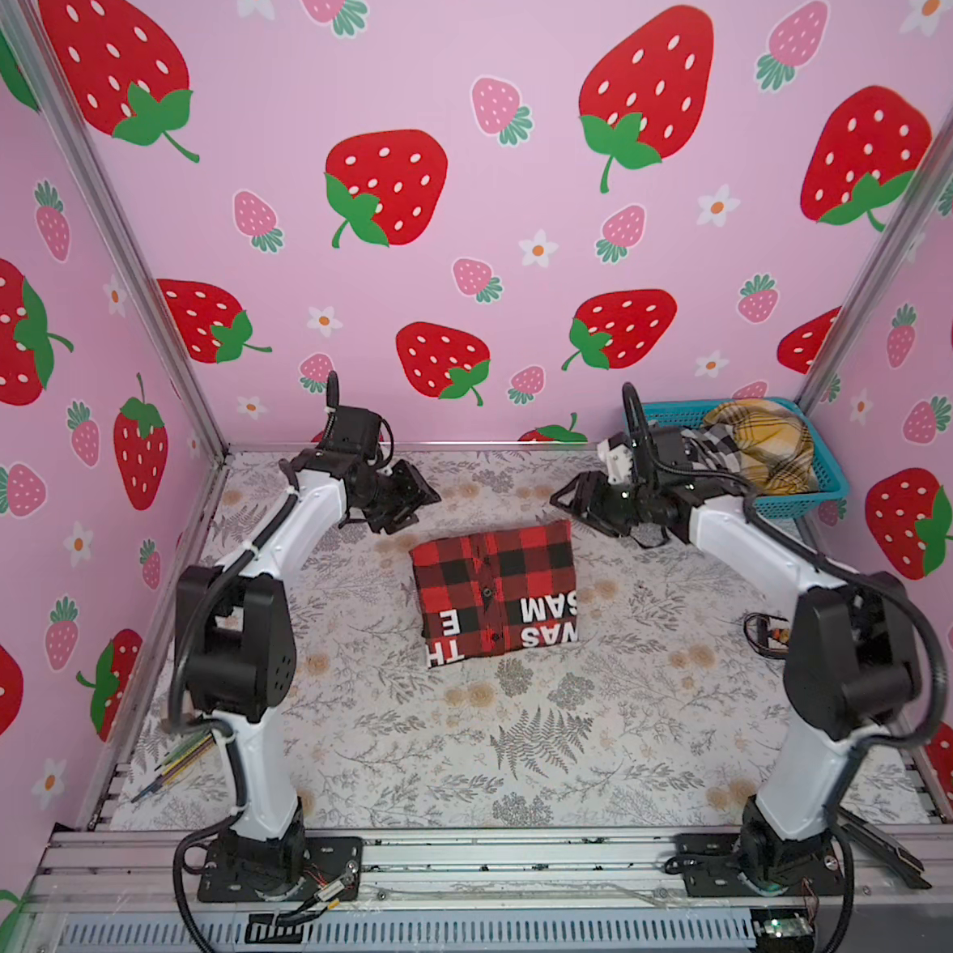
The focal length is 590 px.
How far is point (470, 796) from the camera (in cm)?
81.3
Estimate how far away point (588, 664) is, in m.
0.931
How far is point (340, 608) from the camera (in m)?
0.999
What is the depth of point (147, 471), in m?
1.025
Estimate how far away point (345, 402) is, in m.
1.183
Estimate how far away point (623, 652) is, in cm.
94.7
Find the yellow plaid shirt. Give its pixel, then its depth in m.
(772, 442), 1.096 m
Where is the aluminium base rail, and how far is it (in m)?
(118, 873), 0.766 m
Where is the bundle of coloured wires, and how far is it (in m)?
(180, 765), 0.828 m
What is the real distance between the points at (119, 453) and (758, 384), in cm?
115.3
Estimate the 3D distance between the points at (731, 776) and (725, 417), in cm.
65.6
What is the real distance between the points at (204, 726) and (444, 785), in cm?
38.5
